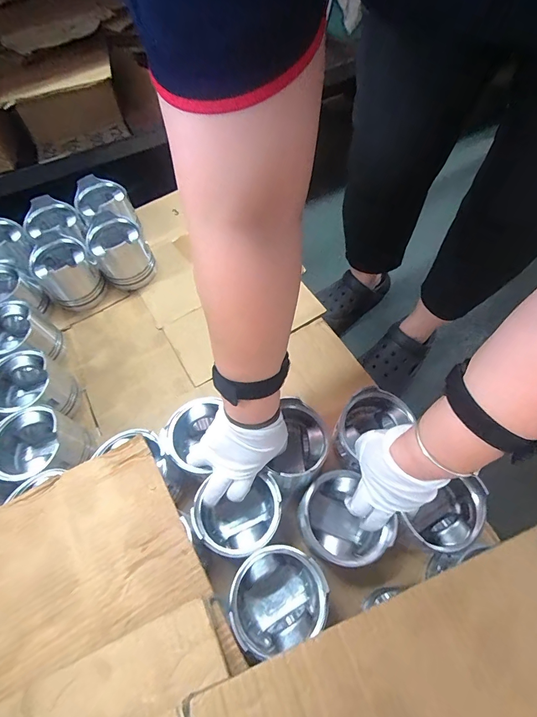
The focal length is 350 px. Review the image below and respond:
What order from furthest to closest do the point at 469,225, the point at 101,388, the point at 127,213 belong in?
the point at 127,213, the point at 101,388, the point at 469,225

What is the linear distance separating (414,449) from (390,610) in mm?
164

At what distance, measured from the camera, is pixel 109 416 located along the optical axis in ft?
1.956

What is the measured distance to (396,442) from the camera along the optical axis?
0.359 metres

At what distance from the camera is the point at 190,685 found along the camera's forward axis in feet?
1.047

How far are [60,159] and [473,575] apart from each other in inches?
40.51

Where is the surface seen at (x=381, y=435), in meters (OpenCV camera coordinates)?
(0.121, 0.082, 0.373)

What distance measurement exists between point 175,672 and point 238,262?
37.3 cm

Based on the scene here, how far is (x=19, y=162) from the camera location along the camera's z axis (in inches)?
29.64

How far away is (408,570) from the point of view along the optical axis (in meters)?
0.466

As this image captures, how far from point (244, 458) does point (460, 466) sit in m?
0.222

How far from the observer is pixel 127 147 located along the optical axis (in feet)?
2.651

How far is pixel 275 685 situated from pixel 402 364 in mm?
627

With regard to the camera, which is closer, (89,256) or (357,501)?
(357,501)

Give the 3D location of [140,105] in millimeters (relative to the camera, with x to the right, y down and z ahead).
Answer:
(-285, -563, 780)

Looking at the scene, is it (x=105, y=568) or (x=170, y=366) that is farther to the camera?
(x=170, y=366)

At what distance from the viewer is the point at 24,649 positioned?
349 mm

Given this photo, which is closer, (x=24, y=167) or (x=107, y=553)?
(x=107, y=553)

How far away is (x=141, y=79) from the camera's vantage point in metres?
0.763

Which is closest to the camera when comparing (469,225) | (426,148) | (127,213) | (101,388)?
(426,148)

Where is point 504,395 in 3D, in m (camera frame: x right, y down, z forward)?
(0.172, 0.027, 0.256)

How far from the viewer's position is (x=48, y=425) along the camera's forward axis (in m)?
0.529
